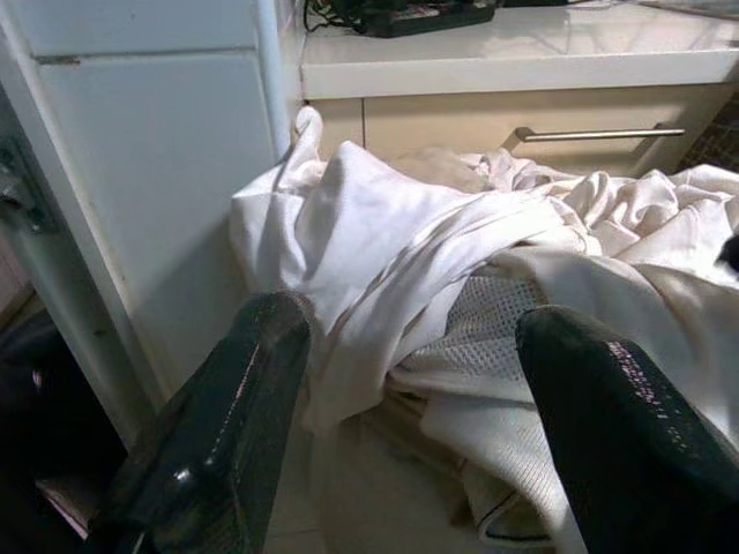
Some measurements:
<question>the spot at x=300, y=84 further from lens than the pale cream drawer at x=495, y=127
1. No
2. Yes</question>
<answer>1</answer>
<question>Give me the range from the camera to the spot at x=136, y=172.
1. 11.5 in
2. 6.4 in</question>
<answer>1</answer>
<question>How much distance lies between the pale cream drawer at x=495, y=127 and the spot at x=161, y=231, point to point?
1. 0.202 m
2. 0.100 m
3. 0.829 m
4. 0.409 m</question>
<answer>4</answer>
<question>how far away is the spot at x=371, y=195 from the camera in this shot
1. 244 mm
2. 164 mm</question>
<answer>1</answer>
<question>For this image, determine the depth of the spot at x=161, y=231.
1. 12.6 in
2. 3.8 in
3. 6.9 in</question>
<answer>1</answer>
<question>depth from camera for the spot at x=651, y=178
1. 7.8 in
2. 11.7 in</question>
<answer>2</answer>
